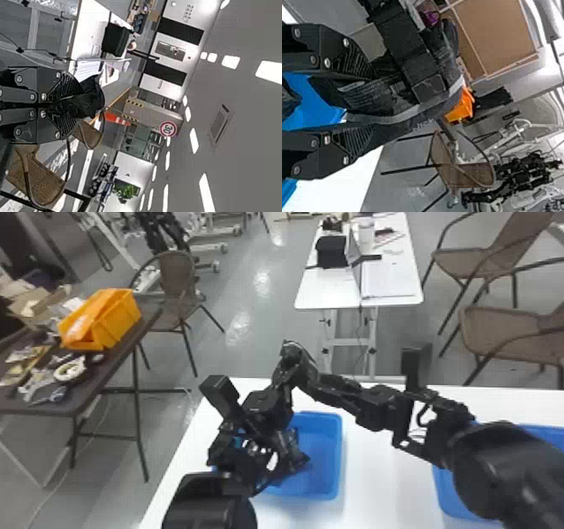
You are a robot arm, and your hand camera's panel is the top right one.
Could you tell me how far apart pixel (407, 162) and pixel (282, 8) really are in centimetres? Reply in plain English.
Close to 194 centimetres.
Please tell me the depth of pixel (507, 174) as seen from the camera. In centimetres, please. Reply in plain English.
I'd estimate 282 centimetres.
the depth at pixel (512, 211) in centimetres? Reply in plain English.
452 centimetres from the camera.
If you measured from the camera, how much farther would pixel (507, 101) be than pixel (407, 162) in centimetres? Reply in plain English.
Roughly 250 centimetres.
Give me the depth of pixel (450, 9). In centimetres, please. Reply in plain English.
It's 327 centimetres away.
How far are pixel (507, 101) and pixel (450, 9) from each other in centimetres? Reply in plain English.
Roughly 248 centimetres in a straight line.
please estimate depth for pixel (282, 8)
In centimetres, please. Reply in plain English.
The depth is 60 centimetres.
